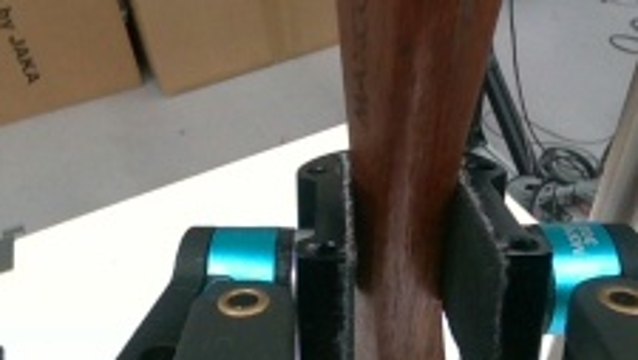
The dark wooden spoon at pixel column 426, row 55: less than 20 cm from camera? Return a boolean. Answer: True
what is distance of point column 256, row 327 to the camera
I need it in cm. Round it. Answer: About 7 cm.
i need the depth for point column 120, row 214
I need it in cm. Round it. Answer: About 59 cm.
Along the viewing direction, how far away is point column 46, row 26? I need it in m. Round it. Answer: About 1.73 m.
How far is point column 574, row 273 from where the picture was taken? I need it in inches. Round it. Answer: About 3 in.
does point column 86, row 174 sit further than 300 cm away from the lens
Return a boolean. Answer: False
